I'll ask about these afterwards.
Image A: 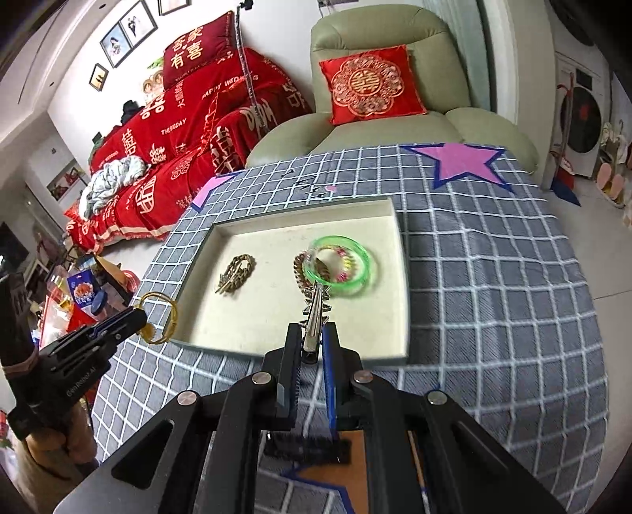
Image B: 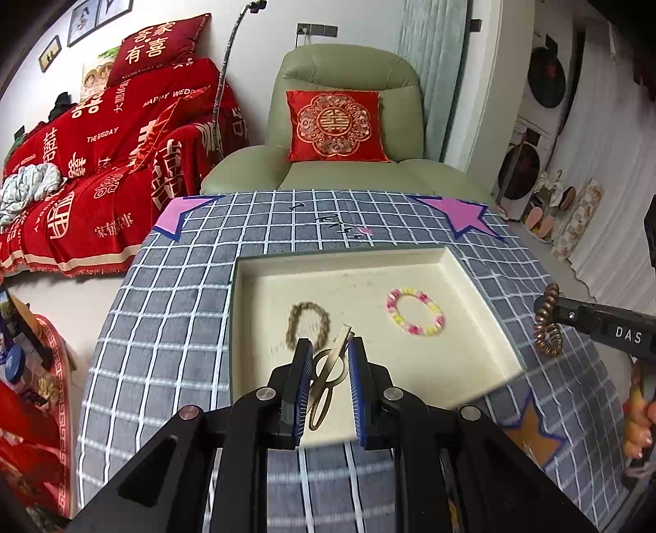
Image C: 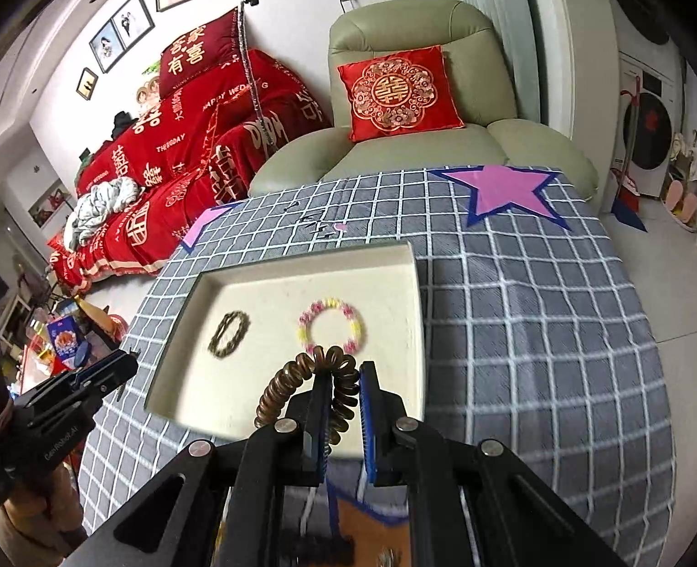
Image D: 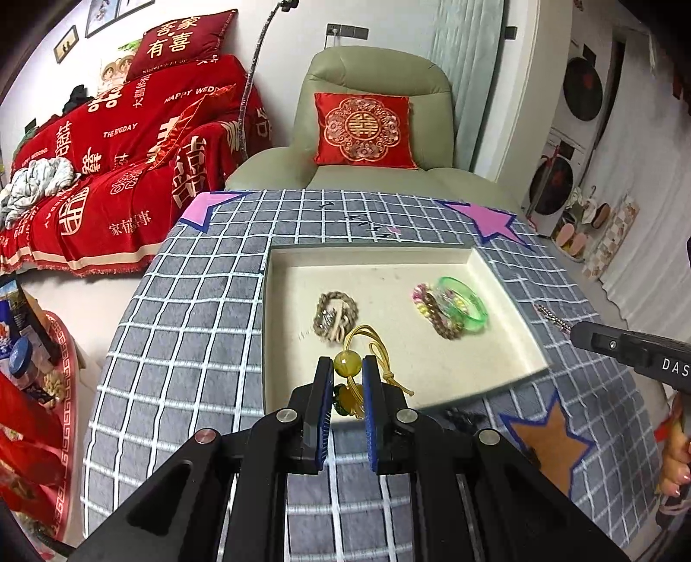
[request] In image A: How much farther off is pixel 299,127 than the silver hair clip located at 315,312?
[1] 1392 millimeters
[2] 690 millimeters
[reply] [2]
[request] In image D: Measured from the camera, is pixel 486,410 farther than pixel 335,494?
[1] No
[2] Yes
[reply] [2]
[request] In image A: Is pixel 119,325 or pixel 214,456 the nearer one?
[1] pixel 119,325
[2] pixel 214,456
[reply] [2]
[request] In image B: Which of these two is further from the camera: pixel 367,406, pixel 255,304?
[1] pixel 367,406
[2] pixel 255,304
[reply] [2]
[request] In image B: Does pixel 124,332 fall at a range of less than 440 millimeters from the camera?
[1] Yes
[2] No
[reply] [1]
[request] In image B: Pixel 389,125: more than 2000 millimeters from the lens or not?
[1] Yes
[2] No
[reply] [2]
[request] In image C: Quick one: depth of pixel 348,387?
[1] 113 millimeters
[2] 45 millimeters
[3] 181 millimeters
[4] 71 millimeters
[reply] [1]
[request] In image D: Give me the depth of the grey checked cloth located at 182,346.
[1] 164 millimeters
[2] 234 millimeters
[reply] [2]
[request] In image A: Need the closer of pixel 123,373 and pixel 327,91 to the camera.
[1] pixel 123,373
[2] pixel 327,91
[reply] [1]
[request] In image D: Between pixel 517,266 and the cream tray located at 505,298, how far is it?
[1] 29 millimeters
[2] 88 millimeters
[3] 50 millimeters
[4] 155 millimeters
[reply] [4]
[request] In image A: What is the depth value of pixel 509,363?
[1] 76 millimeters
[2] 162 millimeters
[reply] [2]
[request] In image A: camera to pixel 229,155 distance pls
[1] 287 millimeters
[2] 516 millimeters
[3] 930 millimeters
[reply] [3]
